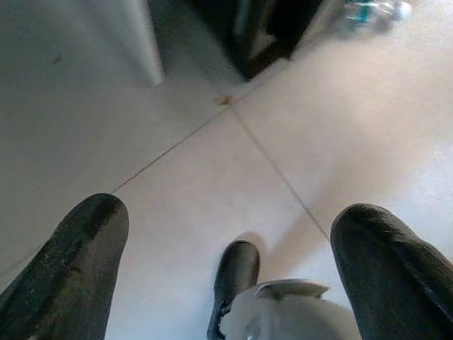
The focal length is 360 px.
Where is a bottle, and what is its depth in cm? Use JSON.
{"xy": [376, 12], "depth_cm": 64.9}
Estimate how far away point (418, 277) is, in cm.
6.7
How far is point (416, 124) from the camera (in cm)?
64.1
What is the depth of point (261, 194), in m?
0.629
